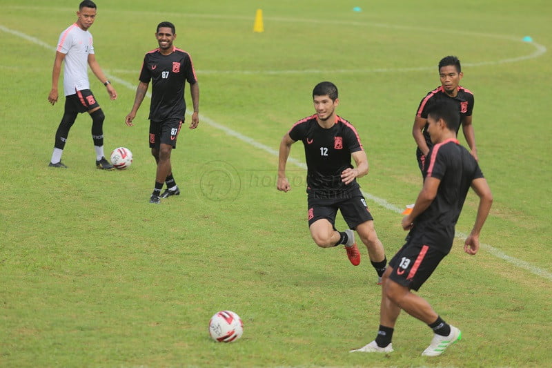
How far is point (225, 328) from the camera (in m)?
13.289
